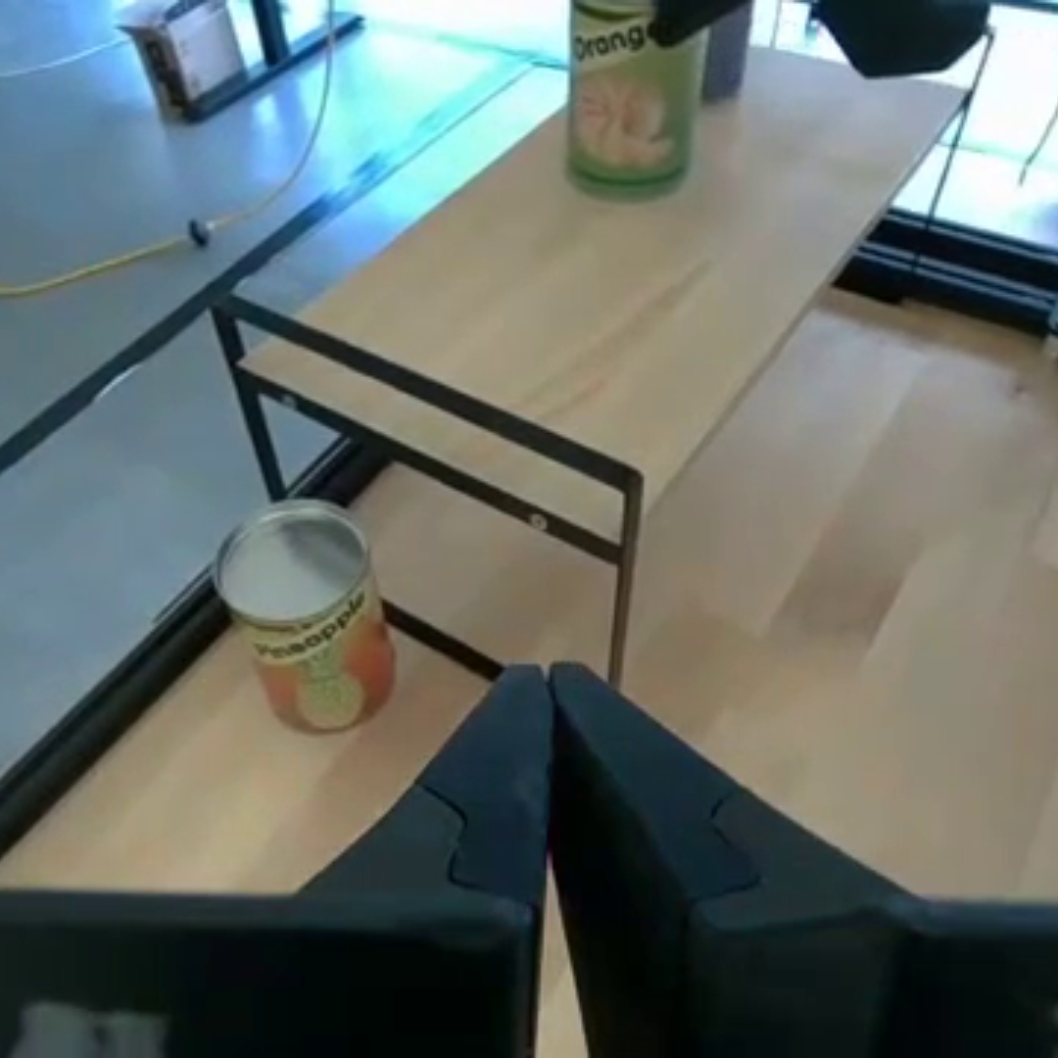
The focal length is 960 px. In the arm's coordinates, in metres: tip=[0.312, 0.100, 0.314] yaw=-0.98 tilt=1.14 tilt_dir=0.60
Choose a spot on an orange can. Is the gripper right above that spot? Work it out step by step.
Orange can: pixel (295, 574)
Going straight down, the gripper lands: below the picture
Gap right in the picture ≈ -0.083 m
Gap up in the picture ≈ 0.219 m
Picture right, in the arm's axes = (cos(yaw), sin(yaw)) = (cos(-0.98), sin(-0.98)) = (0.557, -0.830)
Picture up, in the arm's axes = (-sin(yaw), cos(yaw)) = (0.830, 0.557)
Move = gap right * picture right + gap up * picture up = -0.083 * (0.557, -0.830) + 0.219 * (0.830, 0.557) = (0.136, 0.191) m
Target = tip + move = (0.312, 0.100) + (0.136, 0.191) = (0.448, 0.291) m
Distance to move = sqrt(0.136^2 + 0.191^2) = 0.234 m
Lined up (within 0.02 m)? 0.234 >= 0.02, so no
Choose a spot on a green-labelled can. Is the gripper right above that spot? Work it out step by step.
Green-labelled can: pixel (633, 74)
Going straight down, the gripper lands: below the picture
Gap right in the picture ≈ 0.076 m
Gap up in the picture ≈ 0.421 m
Picture right, in the arm's axes = (cos(yaw), sin(yaw)) = (cos(-0.98), sin(-0.98)) = (0.557, -0.830)
Picture up, in the arm's axes = (-sin(yaw), cos(yaw)) = (0.830, 0.557)
Move = gap right * picture right + gap up * picture up = 0.076 * (0.557, -0.830) + 0.421 * (0.830, 0.557) = (0.392, 0.171) m
Target = tip + move = (0.312, 0.100) + (0.392, 0.171) = (0.704, 0.271) m
Distance to move = sqrt(0.392^2 + 0.171^2) = 0.428 m
Lined up (within 0.02 m)? 0.428 >= 0.02, so no
